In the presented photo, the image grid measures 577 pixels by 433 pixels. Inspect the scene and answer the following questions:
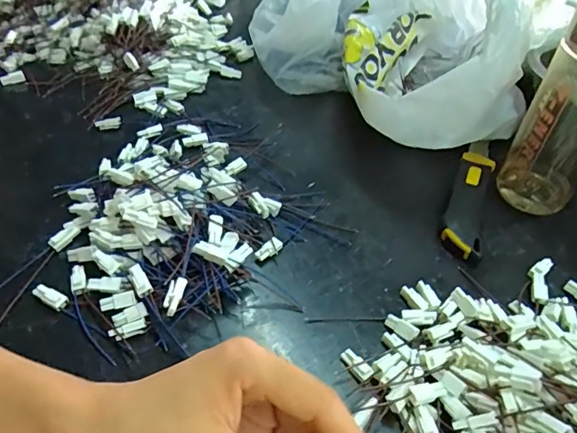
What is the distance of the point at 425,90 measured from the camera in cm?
39.9

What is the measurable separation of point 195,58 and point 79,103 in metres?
0.153

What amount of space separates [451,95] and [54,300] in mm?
352

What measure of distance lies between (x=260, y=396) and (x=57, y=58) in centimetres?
56.6

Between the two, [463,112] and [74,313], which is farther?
[463,112]

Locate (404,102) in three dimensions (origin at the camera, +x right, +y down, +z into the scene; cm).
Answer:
(10.1, -9.9, 41.5)

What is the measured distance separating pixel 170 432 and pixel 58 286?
8.40 inches

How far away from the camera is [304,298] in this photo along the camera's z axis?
37.1 centimetres

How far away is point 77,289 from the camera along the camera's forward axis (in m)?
0.360

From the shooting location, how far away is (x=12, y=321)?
34.4cm

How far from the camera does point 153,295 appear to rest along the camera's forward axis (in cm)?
34.6

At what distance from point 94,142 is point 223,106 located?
148mm

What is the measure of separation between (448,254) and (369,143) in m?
0.163

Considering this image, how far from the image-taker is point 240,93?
1.918 feet

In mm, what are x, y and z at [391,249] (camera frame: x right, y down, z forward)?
(90, 28, 415)

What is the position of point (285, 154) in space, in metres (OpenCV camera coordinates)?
(-0.003, -0.066, 0.504)

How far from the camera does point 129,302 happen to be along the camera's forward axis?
0.346 metres

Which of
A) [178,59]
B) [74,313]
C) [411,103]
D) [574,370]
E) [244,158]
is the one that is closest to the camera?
[574,370]

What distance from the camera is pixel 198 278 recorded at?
358 mm

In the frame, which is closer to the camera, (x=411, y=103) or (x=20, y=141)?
(x=411, y=103)

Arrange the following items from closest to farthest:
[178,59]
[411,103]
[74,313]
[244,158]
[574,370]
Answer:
1. [574,370]
2. [74,313]
3. [411,103]
4. [244,158]
5. [178,59]

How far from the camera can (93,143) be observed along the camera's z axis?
50.1 cm

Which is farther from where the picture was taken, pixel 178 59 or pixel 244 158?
pixel 178 59
